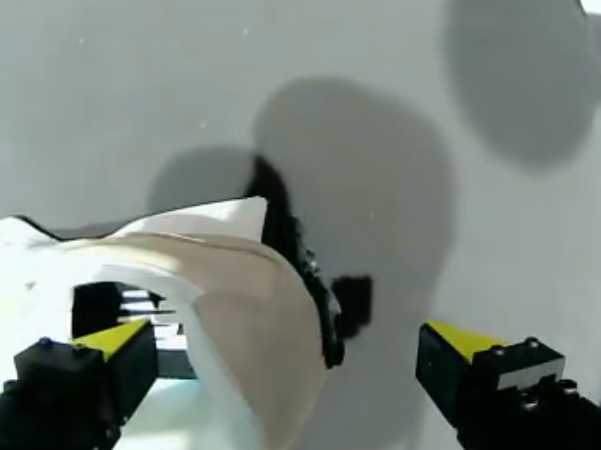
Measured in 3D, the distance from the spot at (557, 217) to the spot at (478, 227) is 0.07 metres.
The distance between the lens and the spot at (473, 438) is 0.07 metres.
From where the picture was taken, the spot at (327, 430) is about 0.21 metres away.
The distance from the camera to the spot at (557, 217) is 0.20 metres.
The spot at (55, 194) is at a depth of 0.18 metres.
